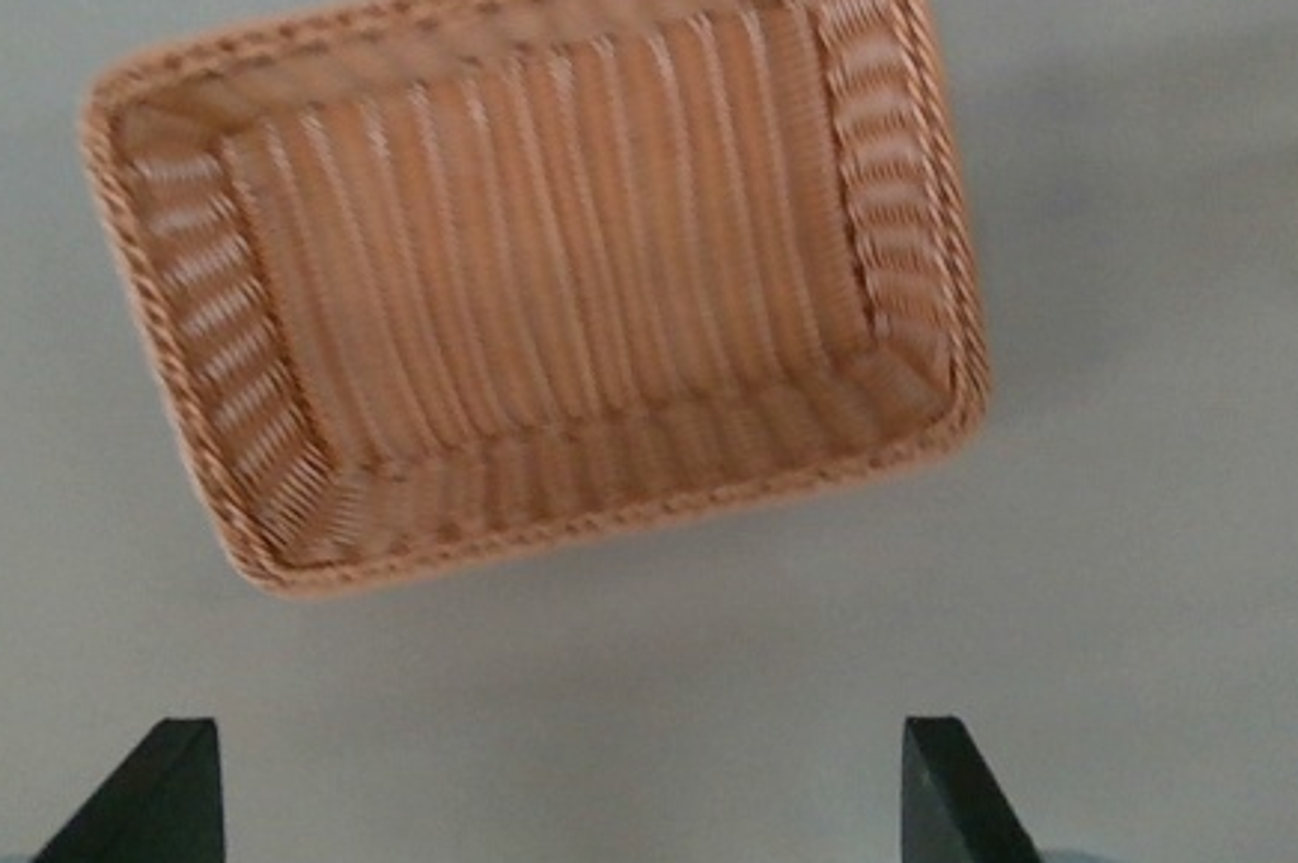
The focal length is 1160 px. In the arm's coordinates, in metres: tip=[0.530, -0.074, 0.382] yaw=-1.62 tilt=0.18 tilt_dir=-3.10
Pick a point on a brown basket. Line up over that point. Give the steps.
Brown basket: pixel (564, 248)
Where the gripper would land: (600, 225)
Offset right in the picture ≈ -0.018 m
Offset up in the picture ≈ -0.010 m
Picture right, in the arm's axes = (cos(yaw), sin(yaw)) = (cos(-1.62), sin(-1.62)) = (-0.049, -0.999)
Picture up, in the arm's axes = (-sin(yaw), cos(yaw)) = (0.999, -0.049)
Move = offset right × picture right + offset up × picture up = -0.018 × (-0.049, -0.999) + (-0.010) × (0.999, -0.049) = (-0.009, 0.018) m
Target = tip + move = (0.530, -0.074) + (-0.009, 0.018) = (0.521, -0.056) m
Distance to move = √((-0.009)² + 0.018²) = 0.02012 m
Already lined up (within 0.02 m)? 0.02012 ≥ 0.02, so no
